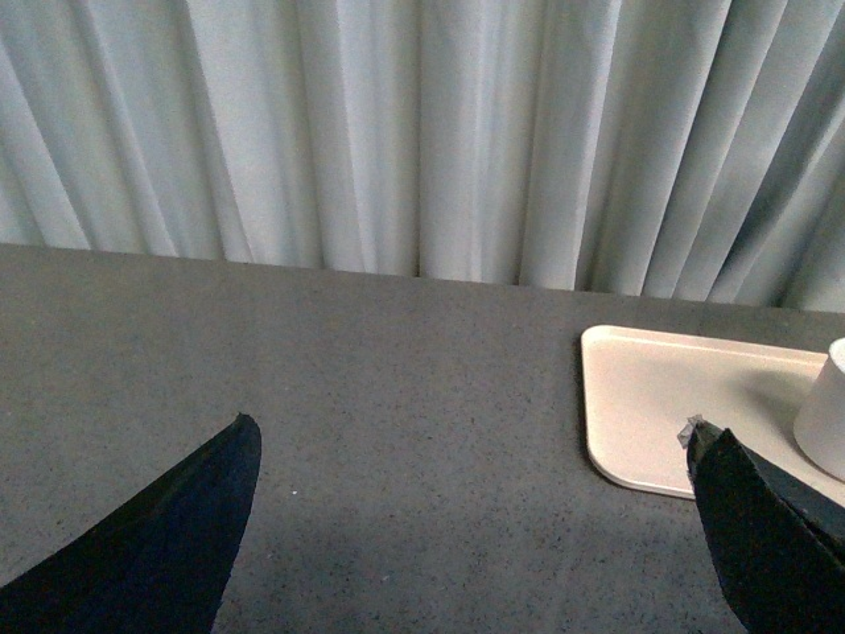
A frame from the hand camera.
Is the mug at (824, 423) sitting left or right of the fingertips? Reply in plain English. From what I can see, right.
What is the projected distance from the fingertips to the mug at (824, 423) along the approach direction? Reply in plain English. Something like 23.3 centimetres.
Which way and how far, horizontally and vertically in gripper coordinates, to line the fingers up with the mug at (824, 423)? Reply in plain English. It's 30.2 centimetres to the right and 19.8 centimetres down in the gripper's frame.
